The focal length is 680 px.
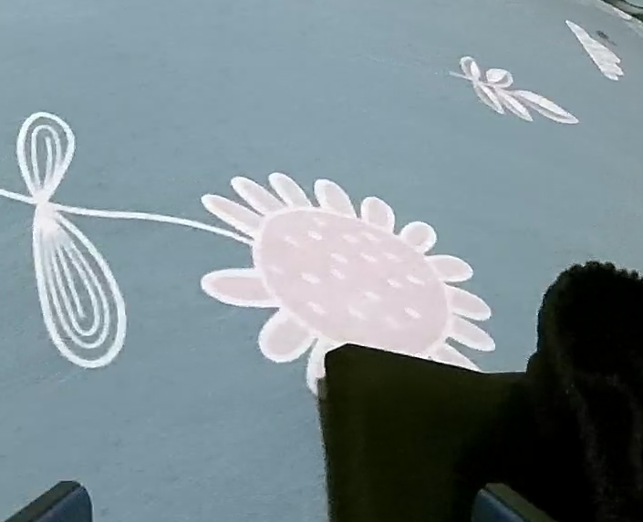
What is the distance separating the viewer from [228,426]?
0.233 m

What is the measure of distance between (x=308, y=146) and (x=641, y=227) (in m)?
0.273

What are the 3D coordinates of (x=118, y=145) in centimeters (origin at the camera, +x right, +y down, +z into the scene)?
(-9.6, -5.6, 30.9)

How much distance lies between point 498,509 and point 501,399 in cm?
14.4

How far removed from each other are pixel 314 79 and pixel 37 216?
0.714 feet

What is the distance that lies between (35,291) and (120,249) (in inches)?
1.68

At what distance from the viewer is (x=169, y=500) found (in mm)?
206

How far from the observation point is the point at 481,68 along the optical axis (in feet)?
1.790

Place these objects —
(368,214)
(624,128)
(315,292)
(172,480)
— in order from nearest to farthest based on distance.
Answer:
(172,480), (315,292), (368,214), (624,128)

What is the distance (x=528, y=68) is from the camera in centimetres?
59.3

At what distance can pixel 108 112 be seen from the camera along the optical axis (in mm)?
323

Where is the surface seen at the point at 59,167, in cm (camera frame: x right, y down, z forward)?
(-11.6, -4.4, 28.4)

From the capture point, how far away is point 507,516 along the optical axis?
118 millimetres

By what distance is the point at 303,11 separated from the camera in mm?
489

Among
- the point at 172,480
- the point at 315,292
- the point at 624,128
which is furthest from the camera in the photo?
the point at 624,128

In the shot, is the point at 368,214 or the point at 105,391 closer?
the point at 105,391

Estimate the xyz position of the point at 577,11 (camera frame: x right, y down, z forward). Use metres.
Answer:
(0.358, -0.354, 0.855)

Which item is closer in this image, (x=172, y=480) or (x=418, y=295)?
(x=172, y=480)

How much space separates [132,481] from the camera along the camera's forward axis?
20.5 cm

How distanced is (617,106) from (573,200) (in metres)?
0.258

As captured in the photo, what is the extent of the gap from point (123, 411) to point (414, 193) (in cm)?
21.6

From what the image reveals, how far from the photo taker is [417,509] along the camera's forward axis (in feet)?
0.723

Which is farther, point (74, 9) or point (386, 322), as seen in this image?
point (74, 9)
